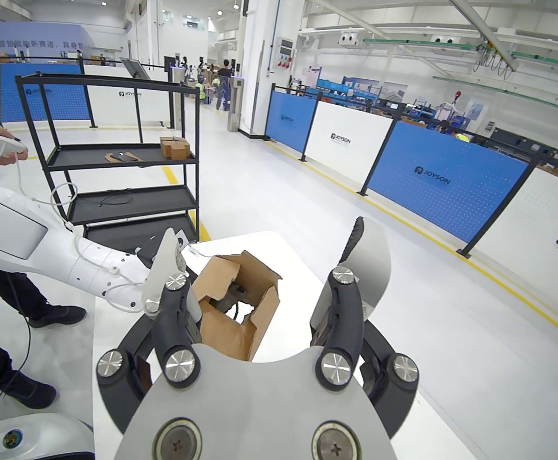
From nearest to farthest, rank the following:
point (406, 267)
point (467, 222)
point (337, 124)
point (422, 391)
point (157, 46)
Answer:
point (422, 391) < point (406, 267) < point (467, 222) < point (337, 124) < point (157, 46)

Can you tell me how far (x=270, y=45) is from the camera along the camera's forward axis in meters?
3.382

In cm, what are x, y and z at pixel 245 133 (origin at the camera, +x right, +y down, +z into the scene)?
(-37.3, -187.5, 434.7)

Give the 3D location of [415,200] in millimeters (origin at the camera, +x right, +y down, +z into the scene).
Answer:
(1875, -304, 2488)

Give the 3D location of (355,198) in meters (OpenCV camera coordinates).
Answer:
(1.261, -0.353, 2.837)

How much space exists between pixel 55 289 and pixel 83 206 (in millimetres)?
491

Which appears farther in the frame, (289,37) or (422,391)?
(289,37)

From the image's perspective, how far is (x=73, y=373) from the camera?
35.12 inches

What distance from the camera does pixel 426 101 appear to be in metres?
4.448

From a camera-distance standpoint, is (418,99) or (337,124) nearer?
(337,124)

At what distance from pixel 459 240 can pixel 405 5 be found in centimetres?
514.8

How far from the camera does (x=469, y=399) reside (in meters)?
1.018

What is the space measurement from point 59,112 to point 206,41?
319.3 centimetres

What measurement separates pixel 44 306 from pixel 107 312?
0.822 metres

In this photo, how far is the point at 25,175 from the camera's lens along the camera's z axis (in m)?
2.013

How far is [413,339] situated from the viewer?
1.284m

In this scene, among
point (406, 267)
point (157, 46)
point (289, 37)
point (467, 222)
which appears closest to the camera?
point (406, 267)

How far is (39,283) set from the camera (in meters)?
1.169

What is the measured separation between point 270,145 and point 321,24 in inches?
134.45

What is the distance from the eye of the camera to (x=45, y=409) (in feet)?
2.496

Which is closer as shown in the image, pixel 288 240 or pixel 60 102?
pixel 288 240

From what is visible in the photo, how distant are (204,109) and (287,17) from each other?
8.565 feet

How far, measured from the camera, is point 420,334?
4.305 ft
